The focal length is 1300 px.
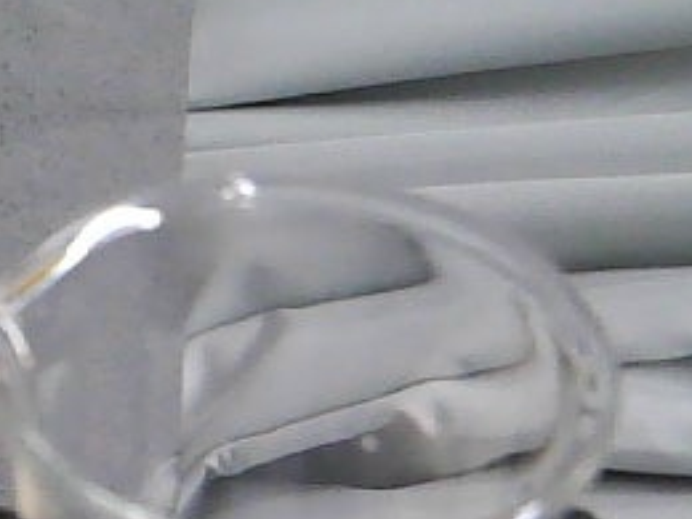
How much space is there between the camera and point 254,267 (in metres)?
0.114

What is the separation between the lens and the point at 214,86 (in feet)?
2.203

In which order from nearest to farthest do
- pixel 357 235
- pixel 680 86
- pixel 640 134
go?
pixel 357 235 < pixel 640 134 < pixel 680 86

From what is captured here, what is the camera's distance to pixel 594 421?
0.216 metres

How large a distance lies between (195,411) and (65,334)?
0.027 m

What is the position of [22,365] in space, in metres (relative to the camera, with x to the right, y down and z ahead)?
(-0.024, 0.008, 0.094)

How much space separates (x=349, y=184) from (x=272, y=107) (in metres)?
0.071

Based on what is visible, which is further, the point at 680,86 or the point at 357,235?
the point at 680,86

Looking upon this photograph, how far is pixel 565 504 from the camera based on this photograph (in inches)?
4.09

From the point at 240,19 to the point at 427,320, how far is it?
0.576 meters

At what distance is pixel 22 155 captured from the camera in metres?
0.496

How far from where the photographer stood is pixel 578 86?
64.6cm

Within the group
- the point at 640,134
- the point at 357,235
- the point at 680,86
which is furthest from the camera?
the point at 680,86

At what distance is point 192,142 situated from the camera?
2.188 feet

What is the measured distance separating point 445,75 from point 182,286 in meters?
0.555

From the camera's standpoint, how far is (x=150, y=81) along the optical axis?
0.621 meters

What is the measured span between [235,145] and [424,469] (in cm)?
54.0

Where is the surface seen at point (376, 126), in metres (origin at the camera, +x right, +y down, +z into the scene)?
(0.015, -0.066, 0.648)

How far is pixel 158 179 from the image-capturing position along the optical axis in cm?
62.6

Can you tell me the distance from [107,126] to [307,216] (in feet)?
1.551

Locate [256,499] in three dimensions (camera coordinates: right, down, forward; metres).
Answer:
(-0.009, 0.025, 0.134)
